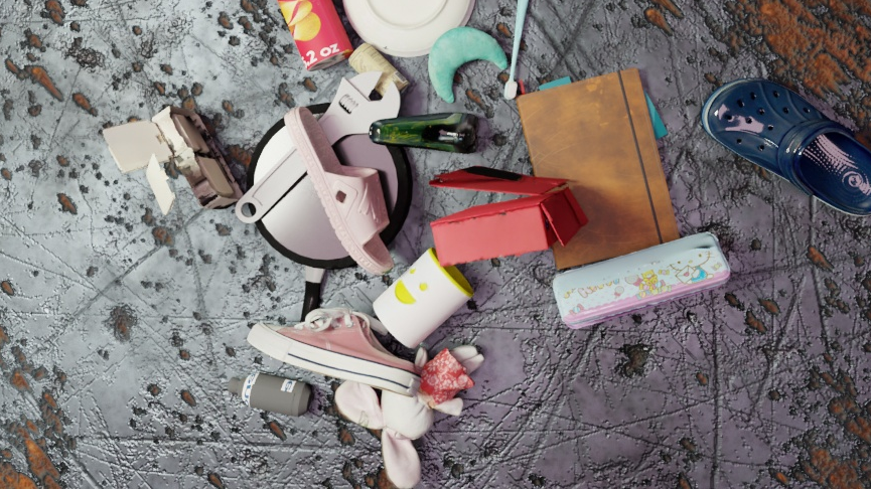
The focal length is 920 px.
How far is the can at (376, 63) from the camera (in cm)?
122.8
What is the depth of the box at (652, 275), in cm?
116.3
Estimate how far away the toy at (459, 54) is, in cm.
122.0
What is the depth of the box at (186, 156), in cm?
117.7
